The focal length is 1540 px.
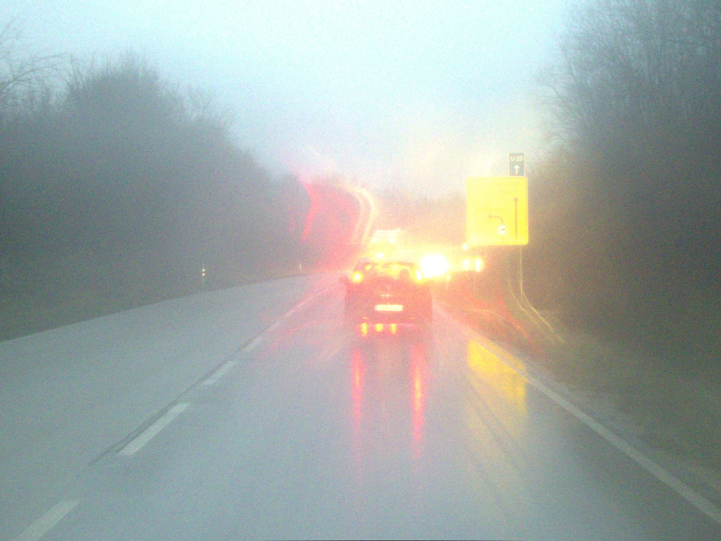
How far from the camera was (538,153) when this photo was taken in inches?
2260

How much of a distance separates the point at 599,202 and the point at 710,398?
41.2 m

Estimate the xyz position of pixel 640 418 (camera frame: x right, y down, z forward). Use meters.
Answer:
(2.63, 1.38, 14.45)

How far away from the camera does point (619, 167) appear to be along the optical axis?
187 feet

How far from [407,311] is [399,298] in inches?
11.0

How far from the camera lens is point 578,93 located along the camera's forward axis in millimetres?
56950

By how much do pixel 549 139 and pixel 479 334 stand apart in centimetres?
768

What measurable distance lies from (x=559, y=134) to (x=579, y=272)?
16.9 feet

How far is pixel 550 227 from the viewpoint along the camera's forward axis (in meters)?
57.4

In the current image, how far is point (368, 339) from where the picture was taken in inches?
1102

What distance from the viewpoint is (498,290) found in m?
57.5

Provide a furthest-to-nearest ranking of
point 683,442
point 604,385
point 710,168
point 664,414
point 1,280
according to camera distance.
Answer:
point 1,280 > point 710,168 > point 604,385 > point 664,414 > point 683,442

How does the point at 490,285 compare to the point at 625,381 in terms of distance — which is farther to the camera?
the point at 490,285

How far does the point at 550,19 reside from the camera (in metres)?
56.6

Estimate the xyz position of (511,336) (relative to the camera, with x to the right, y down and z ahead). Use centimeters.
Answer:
(561, 243, 5752)

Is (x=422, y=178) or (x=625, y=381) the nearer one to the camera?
(x=625, y=381)

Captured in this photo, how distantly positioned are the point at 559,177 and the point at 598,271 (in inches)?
148

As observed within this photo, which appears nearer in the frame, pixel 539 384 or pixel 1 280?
pixel 1 280

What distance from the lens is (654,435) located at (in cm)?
1358

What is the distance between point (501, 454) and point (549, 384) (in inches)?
122

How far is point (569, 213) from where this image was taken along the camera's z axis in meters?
57.3

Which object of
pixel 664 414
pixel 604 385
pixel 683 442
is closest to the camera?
pixel 683 442

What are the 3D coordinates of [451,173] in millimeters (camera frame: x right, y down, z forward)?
(3393, -3580, 57626)
